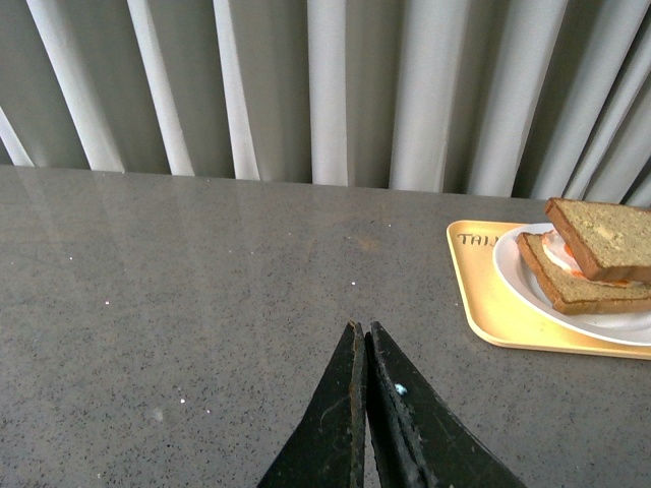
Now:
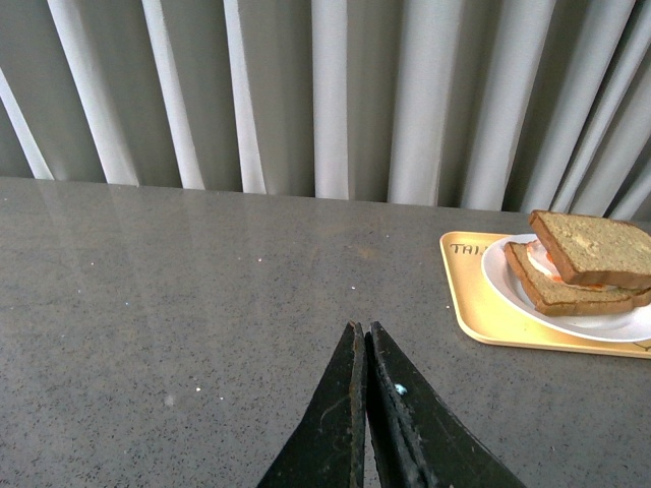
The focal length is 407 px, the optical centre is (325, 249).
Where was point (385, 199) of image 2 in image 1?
[386, 185]
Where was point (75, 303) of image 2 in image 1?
[51, 303]
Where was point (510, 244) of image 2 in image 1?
[523, 235]
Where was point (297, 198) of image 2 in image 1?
[293, 185]
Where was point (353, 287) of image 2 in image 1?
[353, 282]
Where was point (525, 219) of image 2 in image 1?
[538, 206]
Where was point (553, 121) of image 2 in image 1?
[570, 100]
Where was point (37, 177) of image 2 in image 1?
[16, 164]
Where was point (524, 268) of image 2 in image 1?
[539, 262]
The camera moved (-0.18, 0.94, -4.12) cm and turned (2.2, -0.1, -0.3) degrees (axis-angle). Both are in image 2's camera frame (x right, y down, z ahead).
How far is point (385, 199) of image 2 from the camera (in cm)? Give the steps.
Same point in image 1: (386, 185)
Lens distortion: small
Corrected for the turn = (386, 185) rotated by (-2.2, 0.1, 0.3) degrees = (387, 201)
Parallax in x = 387 - 385 = 2 px, too small to triangulate
Estimated depth: about 75.5 cm
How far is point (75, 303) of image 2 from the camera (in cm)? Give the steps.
Same point in image 1: (51, 303)
Lens distortion: small
Corrected for the turn = (51, 303) rotated by (-2.2, 0.1, 0.3) degrees = (50, 317)
Parallax in x = 50 - 75 = -25 px
Pixels from centre = 50 - 325 = -275 px
Depth = (focal length * move right - pixels from centre * move ahead) / parallax = (407 * (-0.18) - (-275) * (-4.12)) / (-25) = (-73.26 - 1133) / (-25) = -1206.26 / (-25) = 48.3 cm
